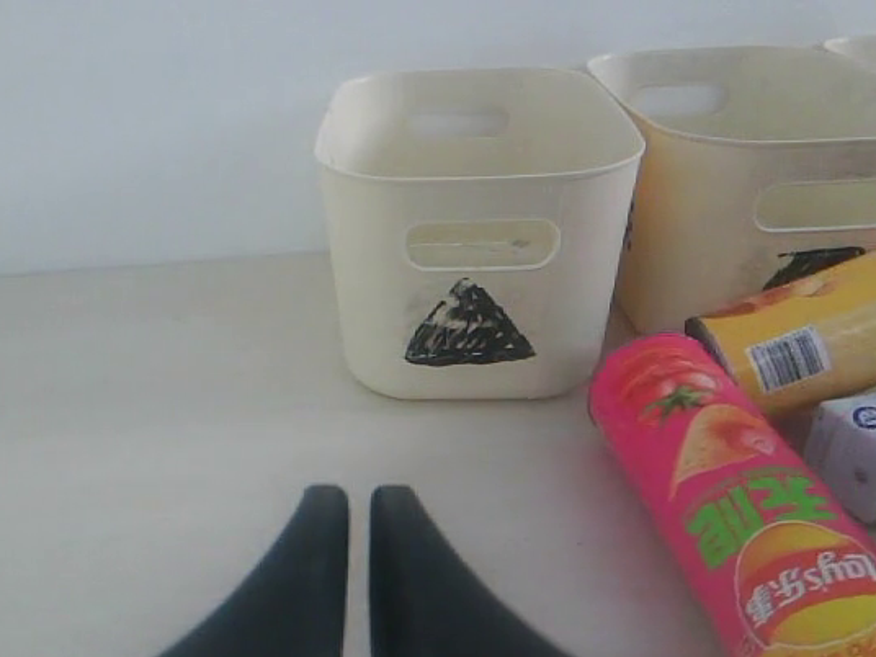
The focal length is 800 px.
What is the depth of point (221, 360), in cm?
53.6
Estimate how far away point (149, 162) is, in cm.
62.2
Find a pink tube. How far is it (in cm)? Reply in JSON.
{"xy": [739, 523], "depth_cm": 30.5}
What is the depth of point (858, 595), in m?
0.265
